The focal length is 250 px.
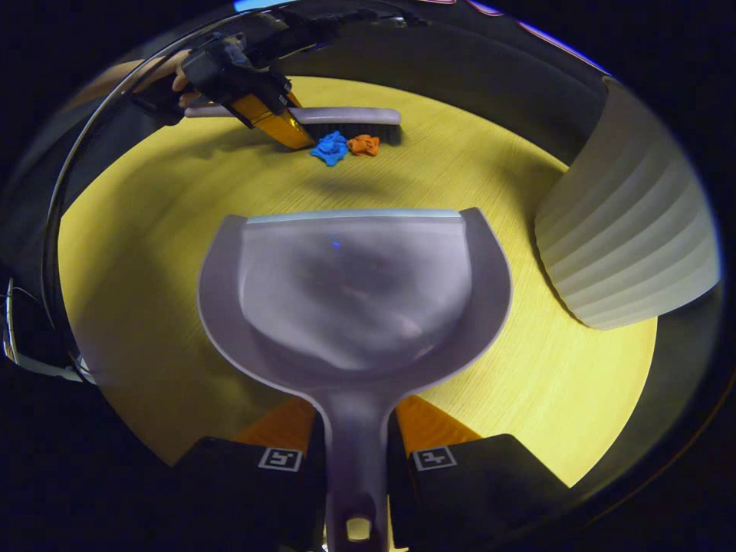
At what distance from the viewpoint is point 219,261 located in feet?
0.520

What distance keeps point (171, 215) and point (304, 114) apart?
222mm

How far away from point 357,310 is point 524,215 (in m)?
0.239

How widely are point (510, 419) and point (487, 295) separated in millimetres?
132

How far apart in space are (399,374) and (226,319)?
120 mm

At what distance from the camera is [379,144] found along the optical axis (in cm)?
28.6

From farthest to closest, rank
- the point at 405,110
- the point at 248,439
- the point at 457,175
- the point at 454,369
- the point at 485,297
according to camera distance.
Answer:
the point at 405,110, the point at 457,175, the point at 485,297, the point at 454,369, the point at 248,439

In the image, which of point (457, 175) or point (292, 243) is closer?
point (292, 243)

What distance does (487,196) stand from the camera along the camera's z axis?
0.838 ft

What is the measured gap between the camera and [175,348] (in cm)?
16.9

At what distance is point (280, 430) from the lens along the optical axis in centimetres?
8.4

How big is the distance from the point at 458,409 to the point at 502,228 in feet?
0.682

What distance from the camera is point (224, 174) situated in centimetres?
26.1

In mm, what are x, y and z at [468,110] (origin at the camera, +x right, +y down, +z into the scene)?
(217, -394, 374)

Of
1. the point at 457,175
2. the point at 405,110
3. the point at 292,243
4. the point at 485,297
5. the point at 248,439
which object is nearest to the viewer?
the point at 248,439

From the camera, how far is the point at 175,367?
161mm

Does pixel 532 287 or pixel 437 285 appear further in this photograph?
pixel 532 287

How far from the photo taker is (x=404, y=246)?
0.584ft

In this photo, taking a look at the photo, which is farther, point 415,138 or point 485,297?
point 415,138

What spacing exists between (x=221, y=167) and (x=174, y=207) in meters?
0.091

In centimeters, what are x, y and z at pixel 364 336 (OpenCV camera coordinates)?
(-0.2, 4.7, 16.5)

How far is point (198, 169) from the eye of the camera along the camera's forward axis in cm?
27.0

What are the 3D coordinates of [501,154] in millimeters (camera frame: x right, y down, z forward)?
(213, -218, 303)
